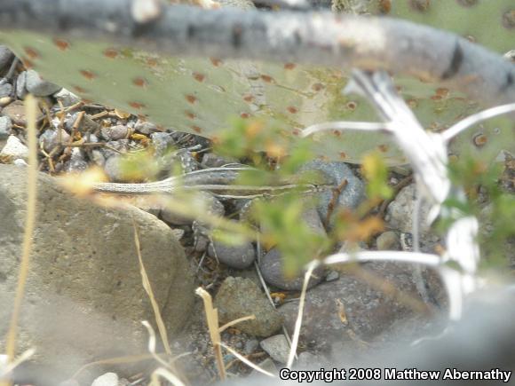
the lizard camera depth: 19.9 inches
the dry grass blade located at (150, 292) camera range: 13.6 inches
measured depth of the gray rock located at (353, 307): 17.7 inches
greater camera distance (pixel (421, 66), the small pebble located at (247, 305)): the small pebble located at (247, 305)
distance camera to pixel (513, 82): 11.2 inches
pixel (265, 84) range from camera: 14.8 inches
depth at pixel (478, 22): 14.4 inches
